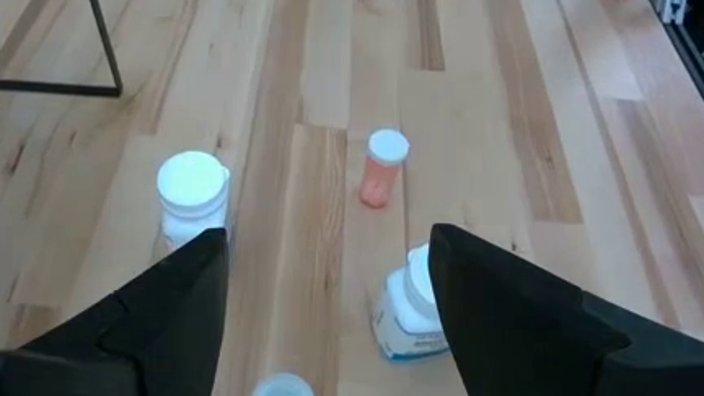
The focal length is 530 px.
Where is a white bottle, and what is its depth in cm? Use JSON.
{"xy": [194, 191], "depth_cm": 29.5}
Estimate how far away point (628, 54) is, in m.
0.506
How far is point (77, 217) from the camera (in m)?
0.378
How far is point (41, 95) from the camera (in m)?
0.450
